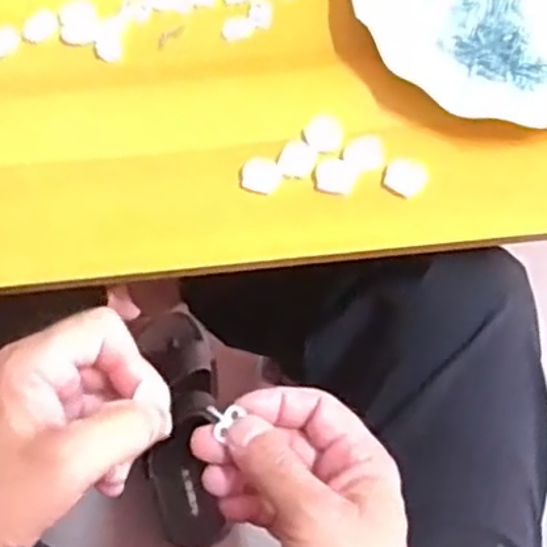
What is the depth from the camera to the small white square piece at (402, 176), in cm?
44.7
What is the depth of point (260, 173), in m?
0.451
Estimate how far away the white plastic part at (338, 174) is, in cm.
45.1
